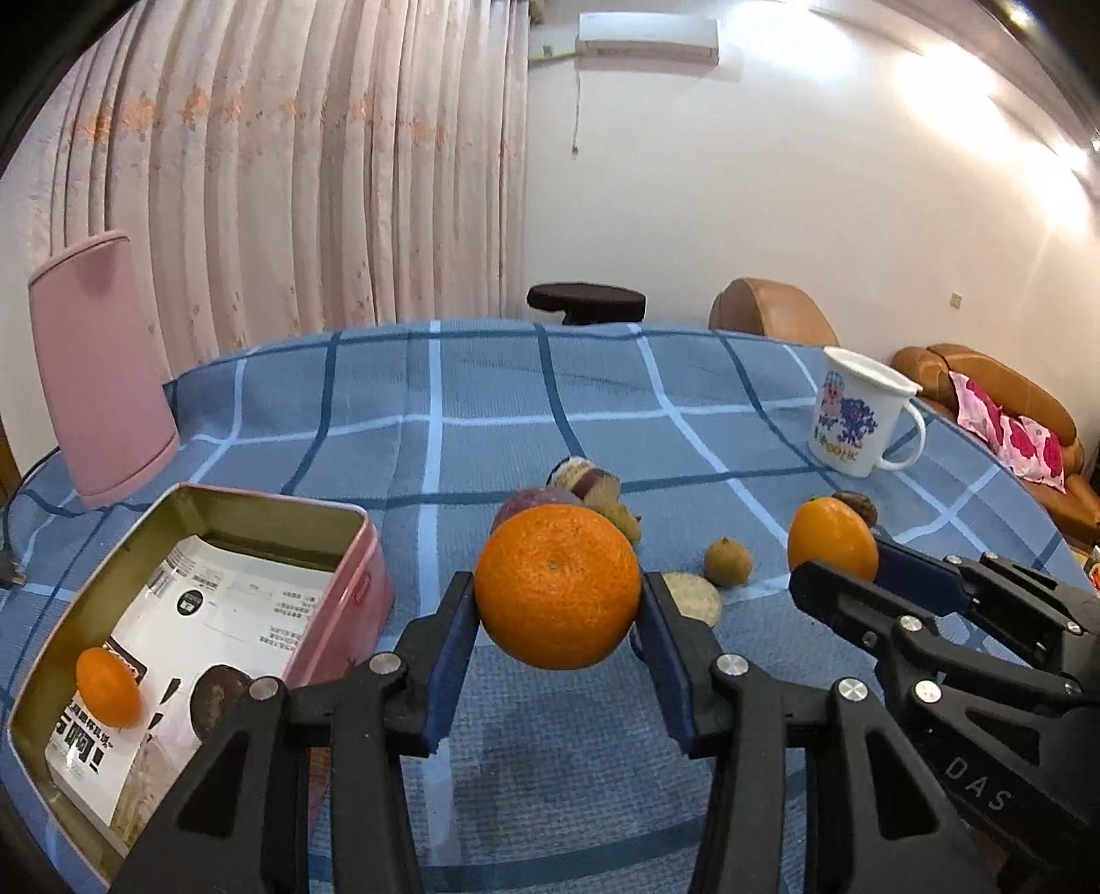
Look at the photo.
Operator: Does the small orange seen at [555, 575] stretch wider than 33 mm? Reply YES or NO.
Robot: YES
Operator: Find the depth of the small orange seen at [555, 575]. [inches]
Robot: The small orange seen at [555, 575] sits about 3.9 in away.
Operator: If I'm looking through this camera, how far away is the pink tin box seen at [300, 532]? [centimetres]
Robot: 18.5 cm.
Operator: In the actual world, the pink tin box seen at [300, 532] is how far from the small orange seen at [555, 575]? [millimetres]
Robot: About 155 mm.
